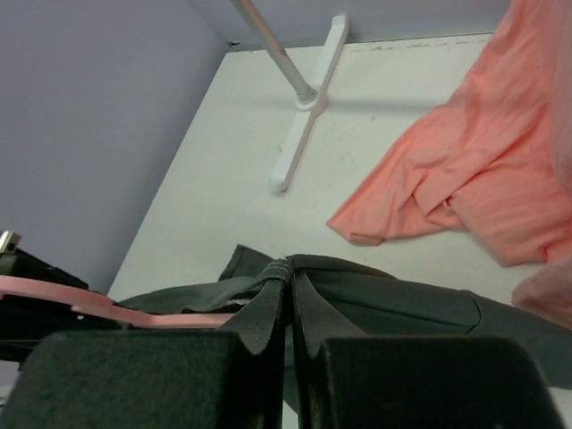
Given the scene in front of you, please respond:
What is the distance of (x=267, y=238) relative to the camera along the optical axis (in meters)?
0.606

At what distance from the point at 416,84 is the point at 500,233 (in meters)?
0.290

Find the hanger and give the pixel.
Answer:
(135, 313)

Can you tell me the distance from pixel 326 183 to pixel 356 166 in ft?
0.182

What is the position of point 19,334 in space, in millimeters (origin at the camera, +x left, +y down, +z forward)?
(193, 81, 245)

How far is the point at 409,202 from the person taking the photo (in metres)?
0.475

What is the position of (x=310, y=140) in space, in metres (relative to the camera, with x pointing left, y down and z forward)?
(-0.031, -0.143, 0.635)

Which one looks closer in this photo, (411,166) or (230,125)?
(411,166)

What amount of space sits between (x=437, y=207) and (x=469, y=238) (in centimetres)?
5.5

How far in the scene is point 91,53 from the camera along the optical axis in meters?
0.692

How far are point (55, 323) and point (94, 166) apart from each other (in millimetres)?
587

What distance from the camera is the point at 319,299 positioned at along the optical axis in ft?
0.339

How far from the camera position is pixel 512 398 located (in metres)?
0.030

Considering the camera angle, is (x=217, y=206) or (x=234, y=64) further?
(x=234, y=64)

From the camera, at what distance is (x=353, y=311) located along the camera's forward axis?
0.196m

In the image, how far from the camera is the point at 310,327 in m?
0.083

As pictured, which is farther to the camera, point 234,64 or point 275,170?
point 234,64

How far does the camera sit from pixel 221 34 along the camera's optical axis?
2.921 feet
